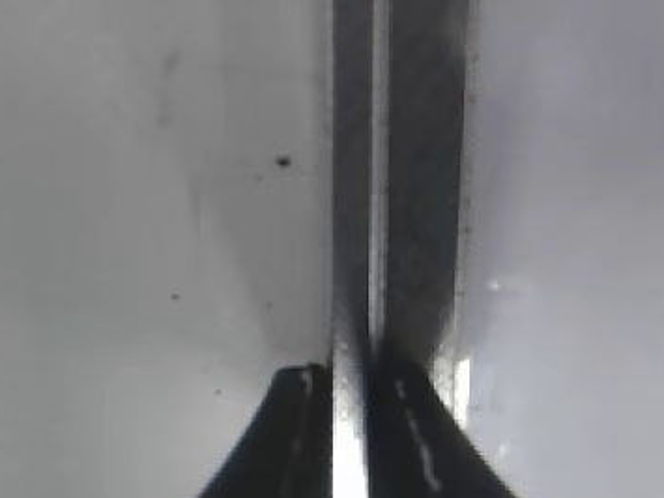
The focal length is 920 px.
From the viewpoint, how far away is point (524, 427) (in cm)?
12.8

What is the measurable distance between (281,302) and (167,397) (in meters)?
0.022

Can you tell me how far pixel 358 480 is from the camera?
130mm

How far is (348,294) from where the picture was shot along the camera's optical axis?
120mm

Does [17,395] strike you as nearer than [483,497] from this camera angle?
No

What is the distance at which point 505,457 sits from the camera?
0.130m

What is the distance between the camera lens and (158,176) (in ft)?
0.375

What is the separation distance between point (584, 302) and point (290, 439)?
0.045 meters

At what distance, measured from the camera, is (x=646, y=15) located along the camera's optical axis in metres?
0.106

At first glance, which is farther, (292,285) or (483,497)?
(292,285)

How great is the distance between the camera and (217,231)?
0.384ft

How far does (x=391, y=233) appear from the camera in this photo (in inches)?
4.58

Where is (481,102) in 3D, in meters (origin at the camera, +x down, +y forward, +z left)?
(-0.018, 0.109, -0.018)

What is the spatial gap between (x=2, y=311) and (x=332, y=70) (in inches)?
2.14

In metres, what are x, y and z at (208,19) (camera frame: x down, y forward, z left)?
(-0.027, 0.106, 0.014)

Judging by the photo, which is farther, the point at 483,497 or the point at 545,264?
the point at 545,264

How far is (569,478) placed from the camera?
13.1 cm

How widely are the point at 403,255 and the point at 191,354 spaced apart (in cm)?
3.2

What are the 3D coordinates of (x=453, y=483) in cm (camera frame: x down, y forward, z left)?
(2.2, 8.9, -1.1)

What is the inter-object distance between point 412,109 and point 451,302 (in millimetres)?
26
